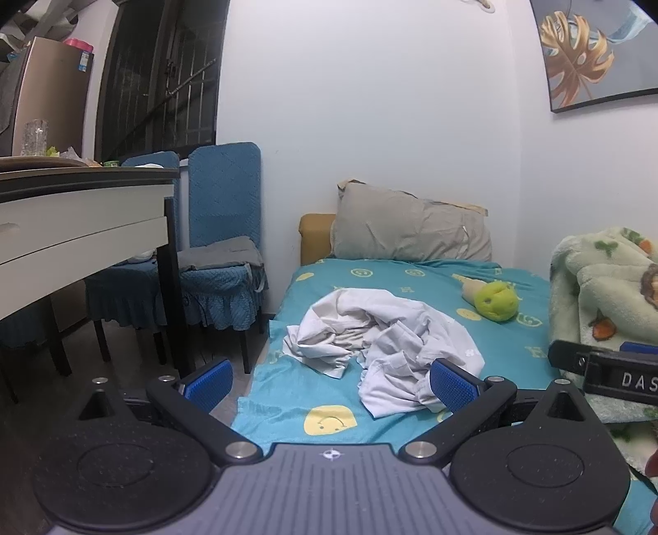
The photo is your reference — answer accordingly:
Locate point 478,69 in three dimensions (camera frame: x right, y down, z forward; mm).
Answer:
(758, -1137, 1160)

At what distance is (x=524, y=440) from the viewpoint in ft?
0.19

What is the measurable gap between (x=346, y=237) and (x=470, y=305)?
607 mm

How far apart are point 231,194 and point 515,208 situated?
1446mm

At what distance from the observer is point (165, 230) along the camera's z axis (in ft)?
2.49

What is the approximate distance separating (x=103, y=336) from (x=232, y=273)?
2.639 feet

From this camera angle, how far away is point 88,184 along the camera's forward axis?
0.42 meters

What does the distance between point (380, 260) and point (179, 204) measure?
1043 mm

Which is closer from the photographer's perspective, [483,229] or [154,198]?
[154,198]

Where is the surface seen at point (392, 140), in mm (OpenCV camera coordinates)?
(277, -698, 1310)

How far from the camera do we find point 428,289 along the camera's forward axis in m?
0.97

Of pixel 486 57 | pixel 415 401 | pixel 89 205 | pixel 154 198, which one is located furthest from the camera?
pixel 486 57

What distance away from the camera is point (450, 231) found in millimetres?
1204

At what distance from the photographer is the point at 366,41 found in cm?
115.8

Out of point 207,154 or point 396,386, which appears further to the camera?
point 207,154

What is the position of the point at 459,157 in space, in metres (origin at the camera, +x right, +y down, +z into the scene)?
(0.615, -0.639, 1.317)

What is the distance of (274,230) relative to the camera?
4.839 ft

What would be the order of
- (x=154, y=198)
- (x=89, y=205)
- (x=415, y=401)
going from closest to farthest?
(x=415, y=401) < (x=89, y=205) < (x=154, y=198)

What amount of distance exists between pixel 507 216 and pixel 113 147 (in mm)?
2413

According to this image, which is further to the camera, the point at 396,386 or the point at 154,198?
the point at 154,198

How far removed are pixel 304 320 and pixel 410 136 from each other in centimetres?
118.7

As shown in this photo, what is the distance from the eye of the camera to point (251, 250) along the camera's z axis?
1.30 metres

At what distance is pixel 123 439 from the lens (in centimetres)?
5.3
